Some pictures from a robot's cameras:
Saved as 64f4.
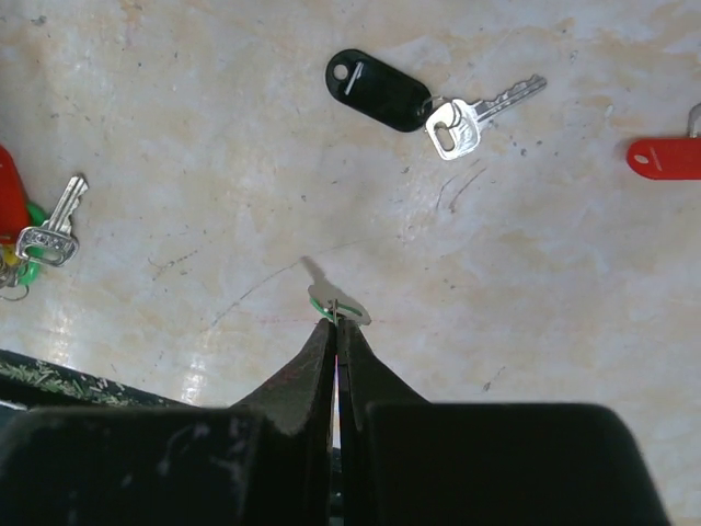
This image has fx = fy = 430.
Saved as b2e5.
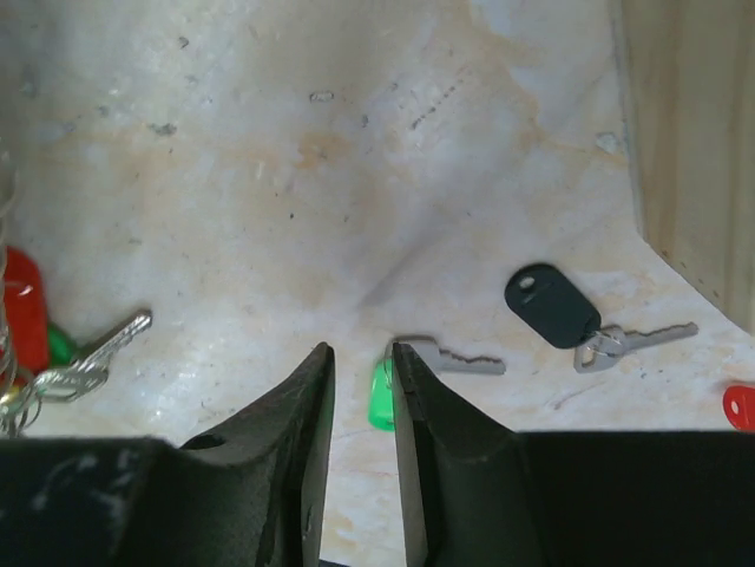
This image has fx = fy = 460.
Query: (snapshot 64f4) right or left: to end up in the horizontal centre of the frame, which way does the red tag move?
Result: left
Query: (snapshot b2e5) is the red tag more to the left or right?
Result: left
